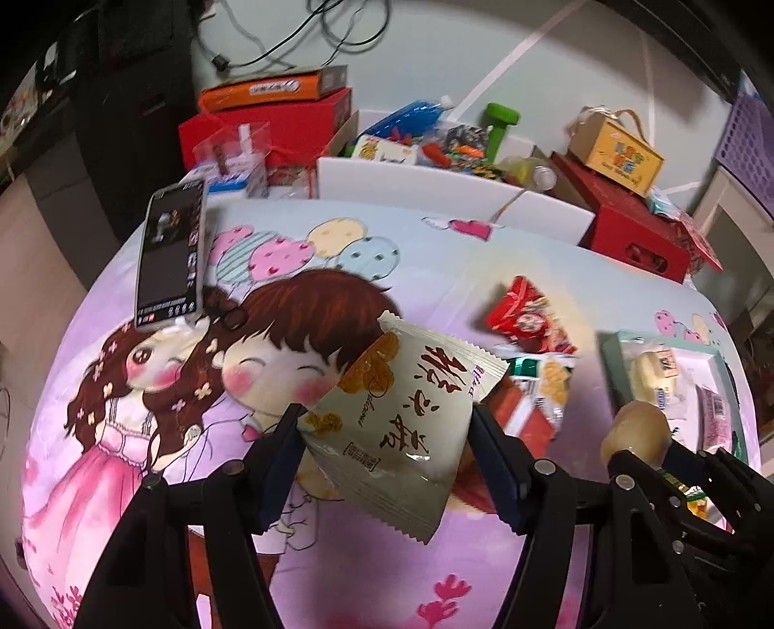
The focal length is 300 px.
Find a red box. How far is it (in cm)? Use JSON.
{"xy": [624, 232], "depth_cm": 37.8}
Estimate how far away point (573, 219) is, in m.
0.353
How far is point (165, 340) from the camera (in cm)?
20.5
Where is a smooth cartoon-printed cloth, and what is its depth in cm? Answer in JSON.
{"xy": [181, 402], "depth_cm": 17.6}
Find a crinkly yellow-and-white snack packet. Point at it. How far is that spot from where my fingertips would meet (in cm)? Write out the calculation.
Where the fingertips would meet: at (384, 410), depth ≈ 13.1 cm
Crinkly yellow-and-white snack packet: at (388, 433), depth ≈ 10.0 cm
Ahead = object depth − fingertip depth = 10.0 − 13.1 = -3.1 cm
Right of the fingertips ≈ 0.1 cm
Down from the fingertips ≈ 0.1 cm
Distance = √(ahead² + right² + down²) = √((-3.1)² + 0.1² + 0.1²) = 3.1 cm
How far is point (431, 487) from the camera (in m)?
0.093
